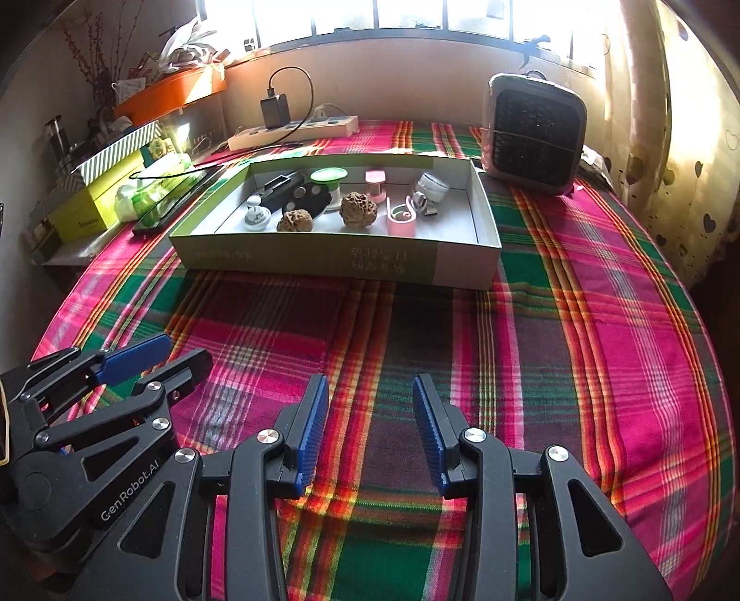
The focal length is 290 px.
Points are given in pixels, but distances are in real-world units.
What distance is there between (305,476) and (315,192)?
0.22 m

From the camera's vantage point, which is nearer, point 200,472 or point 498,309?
point 200,472

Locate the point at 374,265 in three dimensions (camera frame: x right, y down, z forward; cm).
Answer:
(0.4, -2.7, 17.1)

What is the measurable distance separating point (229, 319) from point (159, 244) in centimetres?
18.1

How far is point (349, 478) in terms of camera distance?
4.30 inches

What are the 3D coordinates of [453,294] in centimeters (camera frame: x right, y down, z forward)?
(5.3, -1.0, 17.3)

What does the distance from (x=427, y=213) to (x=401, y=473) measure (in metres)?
0.19

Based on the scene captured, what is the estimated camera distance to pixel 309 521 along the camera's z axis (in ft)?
0.31

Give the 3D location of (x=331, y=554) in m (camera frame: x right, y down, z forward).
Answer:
(-0.015, 0.102, 0.086)

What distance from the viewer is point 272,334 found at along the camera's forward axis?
163mm

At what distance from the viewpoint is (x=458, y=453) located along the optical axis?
0.07 metres

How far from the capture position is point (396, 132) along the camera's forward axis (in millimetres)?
424

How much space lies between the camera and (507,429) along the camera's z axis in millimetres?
117

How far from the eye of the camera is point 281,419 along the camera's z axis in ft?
0.29

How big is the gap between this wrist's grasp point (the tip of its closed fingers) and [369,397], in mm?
8

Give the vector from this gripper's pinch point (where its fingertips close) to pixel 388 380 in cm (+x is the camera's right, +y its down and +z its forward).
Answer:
(0.9, -0.1, 1.0)

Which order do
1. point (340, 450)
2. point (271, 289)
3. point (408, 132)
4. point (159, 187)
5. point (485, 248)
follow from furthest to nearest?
point (408, 132) → point (159, 187) → point (271, 289) → point (485, 248) → point (340, 450)

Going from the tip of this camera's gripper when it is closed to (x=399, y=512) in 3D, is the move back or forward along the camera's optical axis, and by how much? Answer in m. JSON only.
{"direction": "back", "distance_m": 0.032}

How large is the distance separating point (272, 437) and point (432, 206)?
0.22m

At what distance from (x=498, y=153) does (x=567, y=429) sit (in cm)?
27.3

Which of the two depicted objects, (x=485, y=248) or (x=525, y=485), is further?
(x=485, y=248)

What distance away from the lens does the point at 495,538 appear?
41mm

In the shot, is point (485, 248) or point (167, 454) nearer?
point (167, 454)

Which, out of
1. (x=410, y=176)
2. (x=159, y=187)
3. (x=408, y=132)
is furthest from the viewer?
(x=408, y=132)

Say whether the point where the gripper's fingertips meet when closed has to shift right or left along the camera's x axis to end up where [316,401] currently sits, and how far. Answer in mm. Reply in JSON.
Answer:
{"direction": "left", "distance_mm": 20}

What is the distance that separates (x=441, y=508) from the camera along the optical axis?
0.316 ft

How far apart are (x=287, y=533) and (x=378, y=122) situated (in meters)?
0.62
